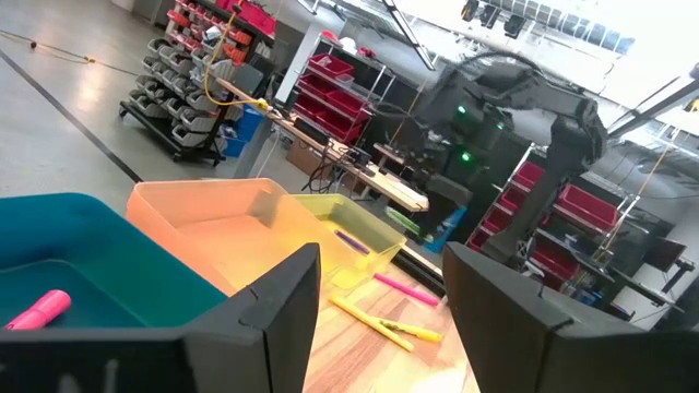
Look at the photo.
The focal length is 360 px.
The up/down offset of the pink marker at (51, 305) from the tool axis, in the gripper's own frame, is 0.105 metres down.
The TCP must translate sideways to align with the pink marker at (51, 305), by 0.231 metres to the left.
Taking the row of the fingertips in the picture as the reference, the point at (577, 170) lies above it.
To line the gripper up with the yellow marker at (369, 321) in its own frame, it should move 0.013 metres to the right and 0.274 metres down.
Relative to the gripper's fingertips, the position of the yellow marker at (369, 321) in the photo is lower.
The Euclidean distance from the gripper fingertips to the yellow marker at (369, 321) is 0.414 metres.
